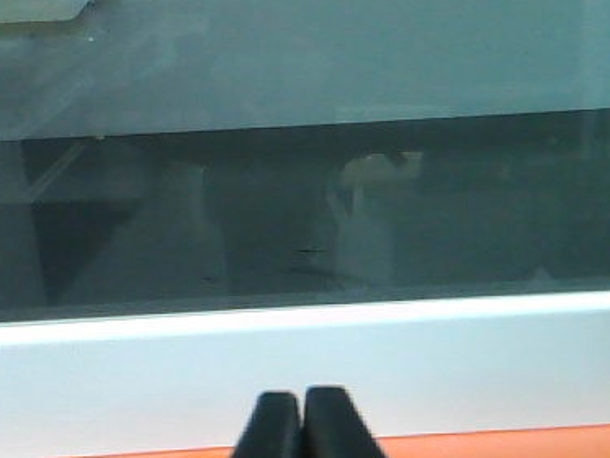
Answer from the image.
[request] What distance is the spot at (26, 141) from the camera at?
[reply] 36.0 inches
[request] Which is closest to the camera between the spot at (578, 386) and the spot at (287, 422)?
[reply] The spot at (287, 422)
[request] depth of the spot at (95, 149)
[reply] 35.6 inches
